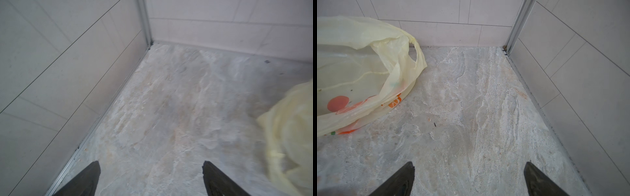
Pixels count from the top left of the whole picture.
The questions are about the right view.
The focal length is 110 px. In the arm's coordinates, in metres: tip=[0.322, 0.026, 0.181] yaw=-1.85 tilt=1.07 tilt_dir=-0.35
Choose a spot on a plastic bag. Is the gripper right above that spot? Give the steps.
Plastic bag: pixel (359, 71)
Going straight down, the gripper lands at: (457, 179)
Error right in the picture ~ -0.308 m
Error up in the picture ~ 0.262 m
Picture right, in the arm's axes = (cos(yaw), sin(yaw)) = (cos(-1.85), sin(-1.85)) = (-0.276, -0.961)
Picture up, in the arm's axes = (-sin(yaw), cos(yaw)) = (0.961, -0.276)
Move = error right * picture right + error up * picture up = -0.308 * (-0.276, -0.961) + 0.262 * (0.961, -0.276) = (0.337, 0.224) m
Goal = tip + move = (0.322, 0.026) + (0.337, 0.224) = (0.659, 0.250) m
Distance to move = sqrt(0.337**2 + 0.224**2) = 0.405 m
Lined up (within 0.02 m)? 0.405 >= 0.02, so no
